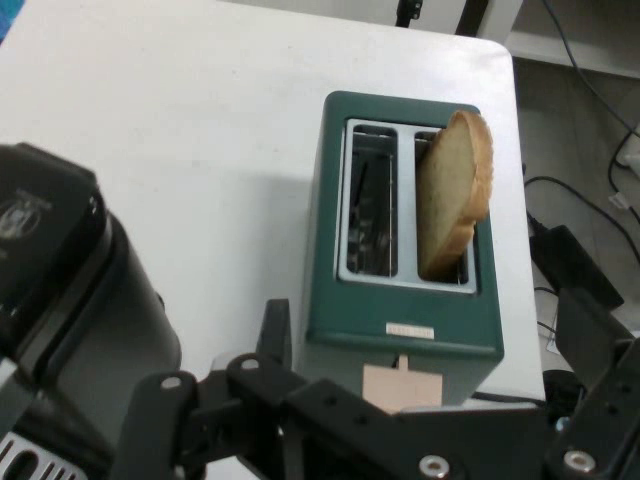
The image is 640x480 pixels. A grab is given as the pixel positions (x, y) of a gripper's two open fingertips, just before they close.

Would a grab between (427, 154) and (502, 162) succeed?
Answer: Yes

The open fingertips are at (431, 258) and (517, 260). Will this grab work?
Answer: No

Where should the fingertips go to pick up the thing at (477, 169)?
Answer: [[436, 169], [496, 175]]

